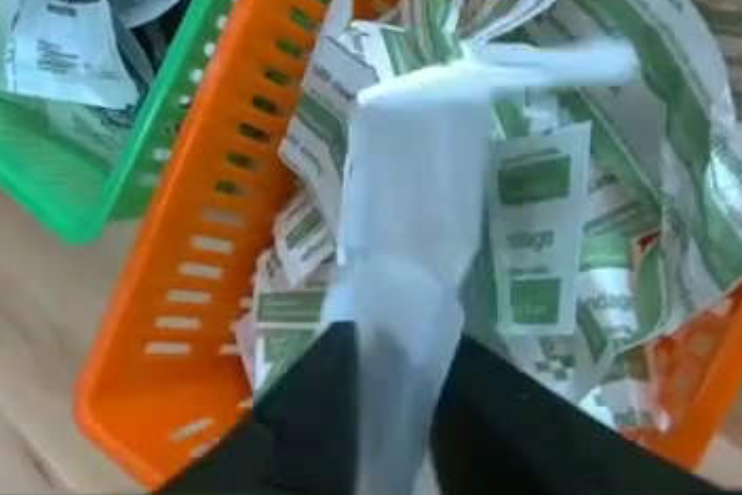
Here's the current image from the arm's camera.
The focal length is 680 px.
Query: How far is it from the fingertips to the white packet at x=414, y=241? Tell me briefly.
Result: The separation between the fingertips and the white packet at x=414, y=241 measures 1.8 cm.
